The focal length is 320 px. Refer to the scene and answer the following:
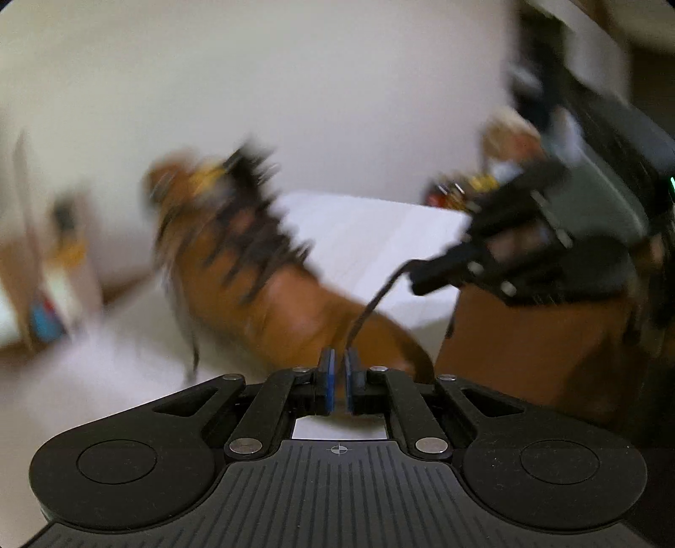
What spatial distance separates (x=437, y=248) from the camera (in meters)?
0.431

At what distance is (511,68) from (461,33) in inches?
24.03

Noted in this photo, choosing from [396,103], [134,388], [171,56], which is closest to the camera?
[134,388]

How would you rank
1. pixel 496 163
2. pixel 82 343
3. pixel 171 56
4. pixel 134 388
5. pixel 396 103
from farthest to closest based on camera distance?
pixel 496 163 > pixel 396 103 > pixel 171 56 > pixel 82 343 > pixel 134 388

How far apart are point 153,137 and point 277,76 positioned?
0.704 meters

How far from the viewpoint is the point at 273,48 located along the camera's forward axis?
1285 millimetres

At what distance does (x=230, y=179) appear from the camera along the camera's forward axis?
0.759ft

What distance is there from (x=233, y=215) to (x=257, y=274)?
1.92 inches

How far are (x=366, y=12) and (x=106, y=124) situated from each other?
1.523 meters

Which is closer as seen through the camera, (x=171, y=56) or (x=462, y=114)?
(x=171, y=56)

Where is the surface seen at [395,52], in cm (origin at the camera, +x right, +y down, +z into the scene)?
(34.6, -134.5, 151.2)

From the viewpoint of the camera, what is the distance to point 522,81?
6.210 feet

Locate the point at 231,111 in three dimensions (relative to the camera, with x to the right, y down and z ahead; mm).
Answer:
(-532, -850, 1384)

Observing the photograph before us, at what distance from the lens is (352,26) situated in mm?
1346

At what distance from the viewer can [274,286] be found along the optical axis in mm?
208

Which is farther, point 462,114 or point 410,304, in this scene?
point 462,114

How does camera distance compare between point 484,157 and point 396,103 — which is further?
point 484,157

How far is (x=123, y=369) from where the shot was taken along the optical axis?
0.851 ft

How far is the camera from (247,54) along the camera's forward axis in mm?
1255

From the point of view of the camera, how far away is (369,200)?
59.6 centimetres

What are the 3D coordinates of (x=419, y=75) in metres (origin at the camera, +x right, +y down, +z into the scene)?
(0.511, -1.272, 1.640)

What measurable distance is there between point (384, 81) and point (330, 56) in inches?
14.62

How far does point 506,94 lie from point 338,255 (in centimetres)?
248.4
